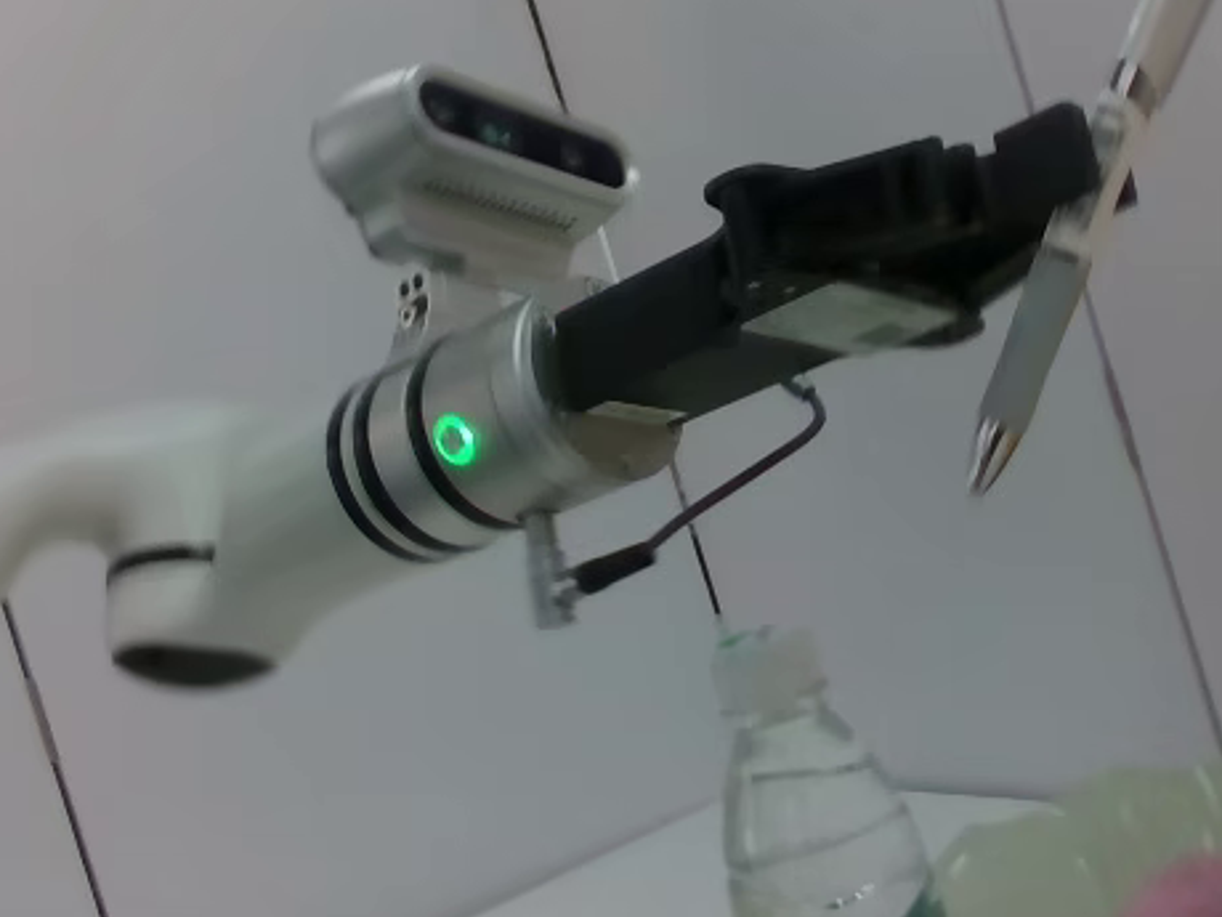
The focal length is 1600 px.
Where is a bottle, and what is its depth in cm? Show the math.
Position in the image: (832, 889)
Edge pixels: (728, 881), (912, 826)
Size in pixels = √((912 - 728)² + (881 - 826)²) = 192 px
Actual size ≈ 5.5 cm
Depth = focal length × actual size / size in pixels = 1600 × 5.5 / 192 = 45.8 cm
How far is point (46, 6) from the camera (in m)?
0.898
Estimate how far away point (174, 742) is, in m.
0.889
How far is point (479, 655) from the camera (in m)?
0.988
